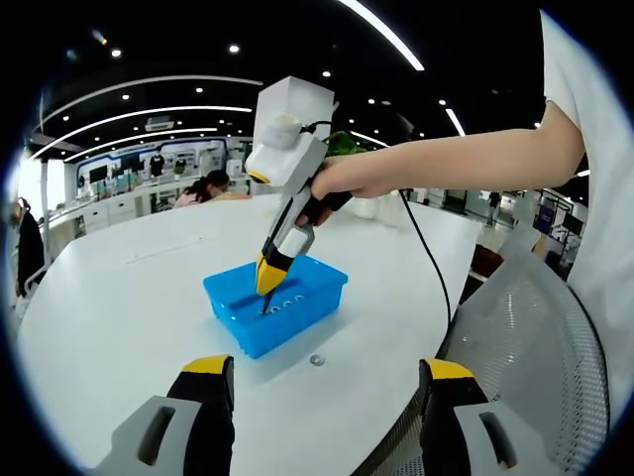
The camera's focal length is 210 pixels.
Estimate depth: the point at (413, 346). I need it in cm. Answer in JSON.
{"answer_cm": 24.4}
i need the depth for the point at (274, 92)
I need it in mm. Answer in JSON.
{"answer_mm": 2494}
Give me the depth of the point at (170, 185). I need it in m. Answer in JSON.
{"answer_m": 2.098}
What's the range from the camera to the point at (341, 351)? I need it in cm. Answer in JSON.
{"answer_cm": 23.3}
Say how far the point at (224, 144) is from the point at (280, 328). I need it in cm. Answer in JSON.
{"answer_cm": 544.3}
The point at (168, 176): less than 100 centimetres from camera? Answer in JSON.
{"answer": false}
